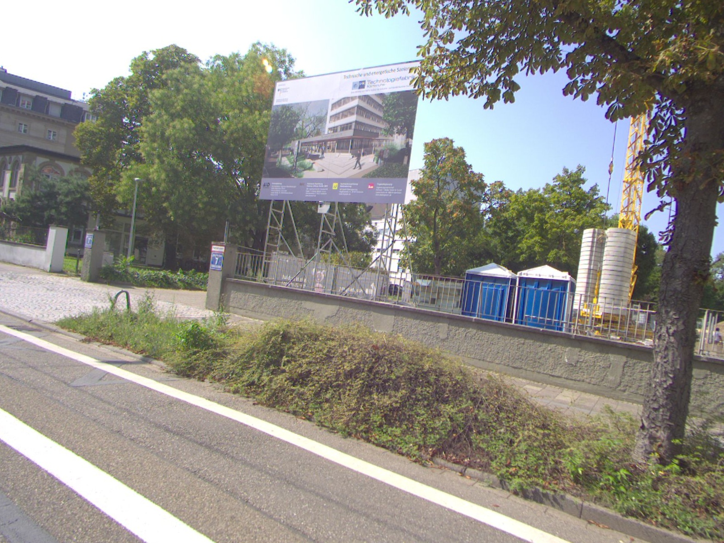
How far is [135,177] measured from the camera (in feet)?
87.4

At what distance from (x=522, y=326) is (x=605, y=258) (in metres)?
21.9

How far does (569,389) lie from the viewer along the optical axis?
802cm

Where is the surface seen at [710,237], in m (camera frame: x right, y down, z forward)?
(3.21, -0.30, 3.97)

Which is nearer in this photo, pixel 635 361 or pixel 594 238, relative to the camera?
pixel 635 361

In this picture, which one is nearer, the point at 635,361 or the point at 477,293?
the point at 635,361

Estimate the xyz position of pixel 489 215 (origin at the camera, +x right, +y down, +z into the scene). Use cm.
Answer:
(1157, -485, 4005)

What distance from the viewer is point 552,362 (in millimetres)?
8271

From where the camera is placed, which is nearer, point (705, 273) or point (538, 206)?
point (705, 273)

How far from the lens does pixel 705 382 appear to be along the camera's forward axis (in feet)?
22.8

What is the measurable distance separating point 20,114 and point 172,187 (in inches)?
1916

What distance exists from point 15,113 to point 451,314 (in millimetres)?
67170

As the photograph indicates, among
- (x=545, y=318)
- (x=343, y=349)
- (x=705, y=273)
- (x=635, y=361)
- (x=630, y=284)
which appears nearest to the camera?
(x=705, y=273)

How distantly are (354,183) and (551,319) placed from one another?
5.99m

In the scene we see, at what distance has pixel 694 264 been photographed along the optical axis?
155 inches

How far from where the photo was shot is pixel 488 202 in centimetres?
3895

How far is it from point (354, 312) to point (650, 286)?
6525 cm

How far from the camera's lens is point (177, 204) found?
2379 cm

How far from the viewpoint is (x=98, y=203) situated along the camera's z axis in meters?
31.7

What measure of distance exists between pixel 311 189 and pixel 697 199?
9.88m

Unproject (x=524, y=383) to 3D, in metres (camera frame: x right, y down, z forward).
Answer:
(3.03, 2.00, 8.14)

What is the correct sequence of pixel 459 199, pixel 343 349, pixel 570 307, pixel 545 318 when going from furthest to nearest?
1. pixel 459 199
2. pixel 570 307
3. pixel 545 318
4. pixel 343 349

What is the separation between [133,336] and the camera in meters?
7.77
